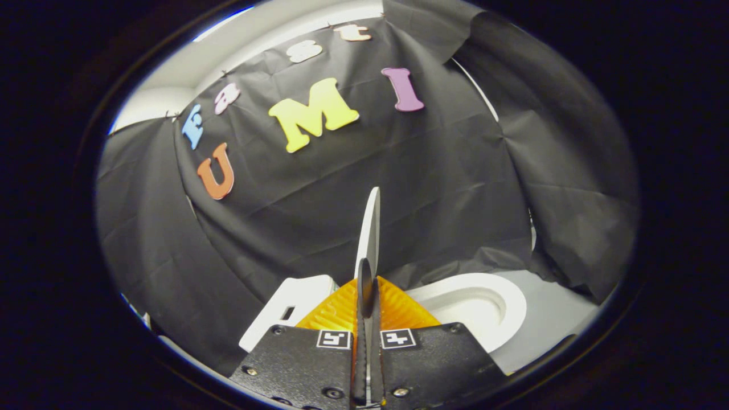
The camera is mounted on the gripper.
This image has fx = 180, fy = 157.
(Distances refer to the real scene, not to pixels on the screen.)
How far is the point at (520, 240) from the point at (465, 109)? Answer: About 97.0 cm.
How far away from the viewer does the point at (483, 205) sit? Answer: About 92.3 cm.
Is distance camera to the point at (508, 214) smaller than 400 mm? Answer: Nope.
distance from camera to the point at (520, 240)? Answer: About 86.2 cm.
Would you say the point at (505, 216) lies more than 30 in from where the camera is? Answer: Yep.
